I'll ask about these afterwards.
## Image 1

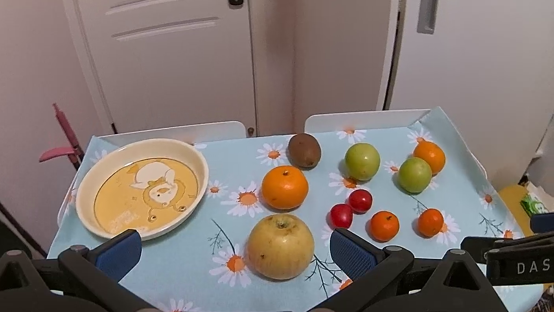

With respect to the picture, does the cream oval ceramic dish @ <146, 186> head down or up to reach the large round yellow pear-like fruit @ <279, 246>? down
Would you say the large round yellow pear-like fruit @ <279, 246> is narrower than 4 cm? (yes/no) no
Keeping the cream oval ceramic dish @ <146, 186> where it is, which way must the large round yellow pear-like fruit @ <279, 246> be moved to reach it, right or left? left
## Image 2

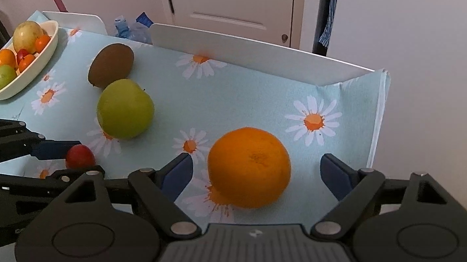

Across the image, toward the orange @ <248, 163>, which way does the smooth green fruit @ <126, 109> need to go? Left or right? right
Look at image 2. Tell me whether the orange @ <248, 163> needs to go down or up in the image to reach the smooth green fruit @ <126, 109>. up
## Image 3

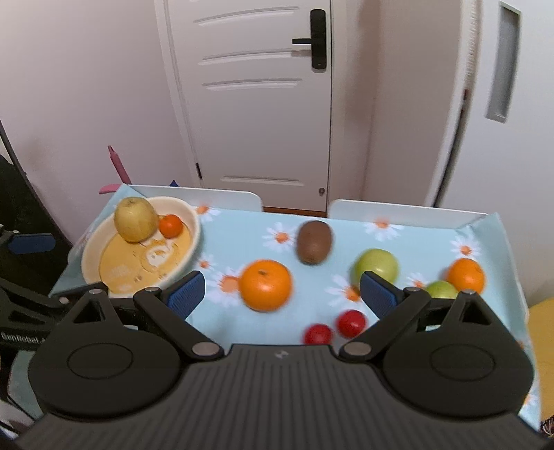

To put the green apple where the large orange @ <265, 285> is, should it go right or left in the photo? left
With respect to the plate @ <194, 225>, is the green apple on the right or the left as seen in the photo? right
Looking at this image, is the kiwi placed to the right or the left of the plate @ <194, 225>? right
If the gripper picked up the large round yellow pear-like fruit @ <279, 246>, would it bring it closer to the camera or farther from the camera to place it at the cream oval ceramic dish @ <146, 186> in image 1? farther
